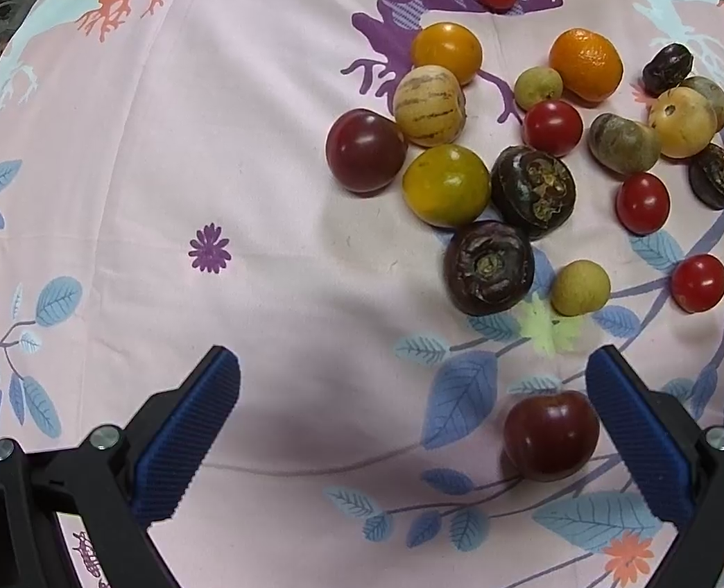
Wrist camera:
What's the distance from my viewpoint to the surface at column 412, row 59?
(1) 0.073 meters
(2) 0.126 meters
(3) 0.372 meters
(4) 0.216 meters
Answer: (4)
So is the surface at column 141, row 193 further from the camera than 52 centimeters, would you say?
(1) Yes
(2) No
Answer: (2)
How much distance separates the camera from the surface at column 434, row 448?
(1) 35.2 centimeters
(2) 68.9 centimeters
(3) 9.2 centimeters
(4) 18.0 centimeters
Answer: (4)
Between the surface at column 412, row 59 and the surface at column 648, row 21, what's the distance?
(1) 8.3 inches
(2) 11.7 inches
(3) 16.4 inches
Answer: (1)
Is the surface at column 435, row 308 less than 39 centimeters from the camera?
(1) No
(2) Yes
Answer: (2)
